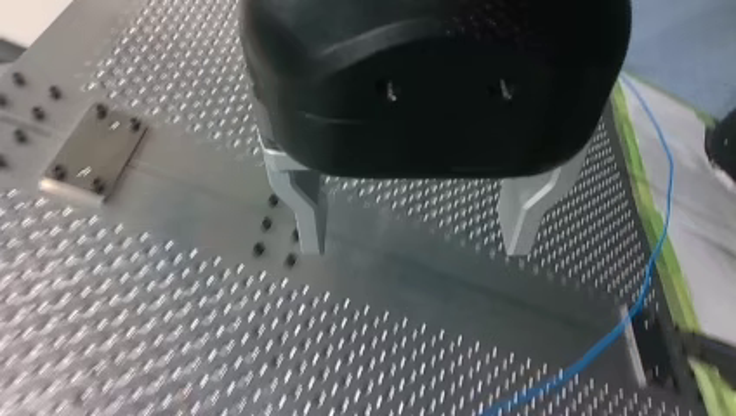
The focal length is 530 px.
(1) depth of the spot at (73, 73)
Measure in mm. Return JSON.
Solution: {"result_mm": 497}
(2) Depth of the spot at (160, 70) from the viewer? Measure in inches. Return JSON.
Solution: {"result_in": 21.5}
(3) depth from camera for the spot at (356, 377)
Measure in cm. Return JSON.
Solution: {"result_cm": 44.0}
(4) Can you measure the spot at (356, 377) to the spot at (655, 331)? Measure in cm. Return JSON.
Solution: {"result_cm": 41.0}
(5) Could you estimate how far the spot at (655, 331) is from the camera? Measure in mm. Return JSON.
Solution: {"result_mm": 644}
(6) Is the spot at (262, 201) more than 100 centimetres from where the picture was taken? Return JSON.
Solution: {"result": false}
